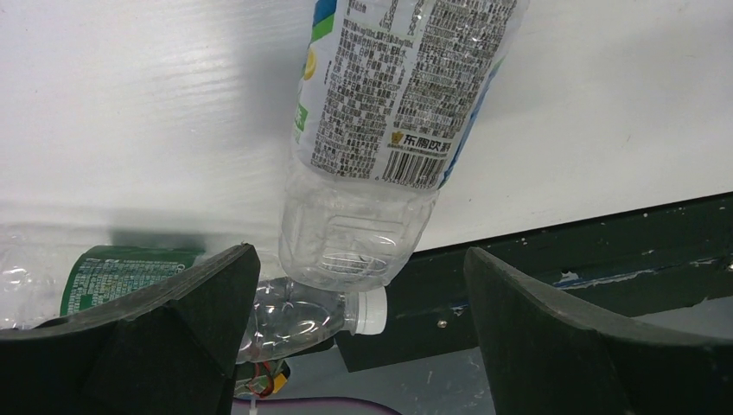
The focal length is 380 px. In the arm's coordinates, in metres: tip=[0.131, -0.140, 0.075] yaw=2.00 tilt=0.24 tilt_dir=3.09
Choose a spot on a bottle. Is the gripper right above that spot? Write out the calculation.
Bottle: pixel (405, 55)
Spot straight below the gripper: (358, 241)
Gap right in the picture ≈ 0.014 m
Gap up in the picture ≈ 0.075 m
Picture right, in the arm's axes = (cos(yaw), sin(yaw)) = (cos(2.00), sin(2.00)) = (-0.416, 0.909)
Picture up, in the arm's axes = (-sin(yaw), cos(yaw)) = (-0.909, -0.416)
Move = gap right × picture right + gap up × picture up = 0.014 × (-0.416, 0.909) + 0.075 × (-0.909, -0.416) = (-0.074, -0.018) m
Goal = tip + move = (0.131, -0.140) + (-0.074, -0.018) = (0.057, -0.158) m
Distance to move = √((-0.074)² + (-0.018)²) = 0.076 m
Lined up (within 0.02 m)? 0.076 ≥ 0.02, so no
